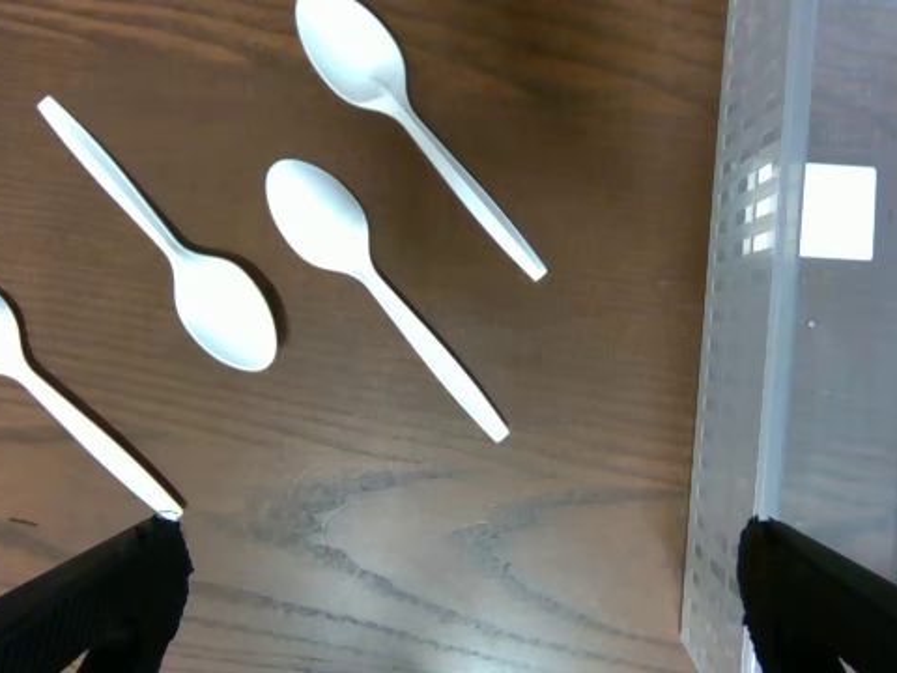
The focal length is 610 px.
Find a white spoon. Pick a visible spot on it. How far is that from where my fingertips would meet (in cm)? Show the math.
Where the fingertips would meet: at (451, 552), depth ≈ 9.5 cm
White spoon: at (225, 316), depth ≈ 28.5 cm
Ahead = object depth - fingertip depth = 28.5 - 9.5 = 19.0 cm
Right of the fingertips ≈ -10.8 cm
Down from the fingertips ≈ -4.3 cm
Distance = sqrt(ahead^2 + right^2 + down^2) = sqrt(19.0^2 + (-10.8)^2 + (-4.3)^2) = 22.3 cm
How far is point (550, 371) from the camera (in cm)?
29.0
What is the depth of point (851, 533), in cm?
29.1
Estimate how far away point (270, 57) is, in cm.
28.7
